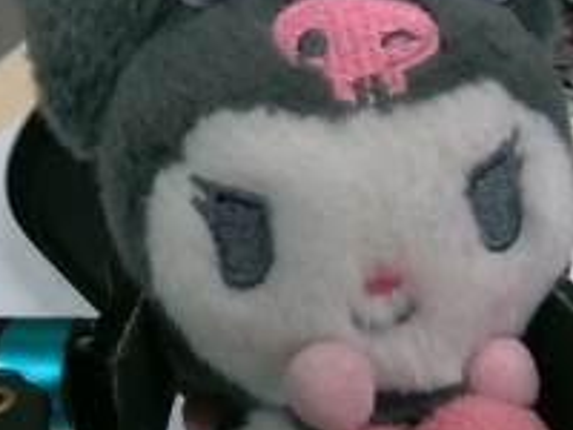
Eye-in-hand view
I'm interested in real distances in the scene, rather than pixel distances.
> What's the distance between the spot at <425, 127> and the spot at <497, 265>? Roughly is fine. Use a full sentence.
The spot at <497, 265> lies at a distance from the spot at <425, 127> of about 2 cm.
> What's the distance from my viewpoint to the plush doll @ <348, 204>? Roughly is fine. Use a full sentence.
The estimated depth of the plush doll @ <348, 204> from the camera is 6 cm.
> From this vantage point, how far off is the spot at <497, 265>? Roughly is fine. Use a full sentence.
Looking through the camera, the spot at <497, 265> is about 7 cm away.
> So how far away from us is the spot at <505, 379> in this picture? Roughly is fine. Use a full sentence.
Relative to the camera, the spot at <505, 379> sits at a depth of 7 cm.
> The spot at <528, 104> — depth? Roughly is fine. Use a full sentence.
Measured from the camera, the spot at <528, 104> is 7 cm away.
